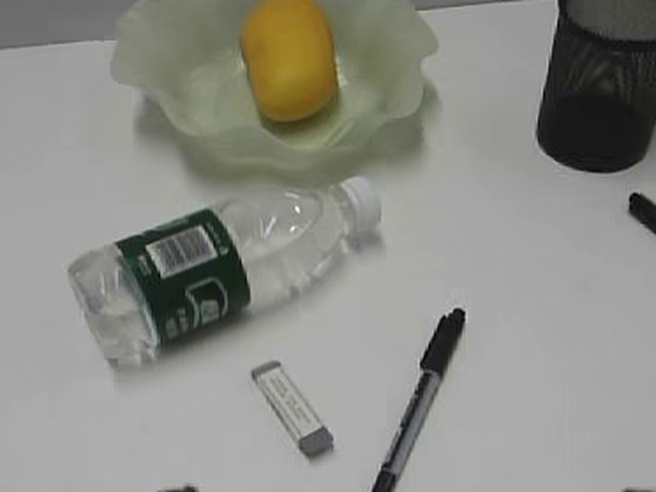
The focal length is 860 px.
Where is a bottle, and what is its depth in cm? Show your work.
Location: (168, 281)
Edge pixels: (87, 319), (378, 200)
Span in the image = √((378 - 87)² + (319 - 200)²) = 314 px
True span ≈ 17.3 cm
Depth = focal length × true span / span in the image = 860 × 17.3 / 314 = 47.4 cm
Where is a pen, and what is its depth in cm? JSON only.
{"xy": [434, 360], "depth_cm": 46.2}
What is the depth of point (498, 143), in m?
0.594
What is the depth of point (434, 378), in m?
0.456
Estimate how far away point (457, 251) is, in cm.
52.7
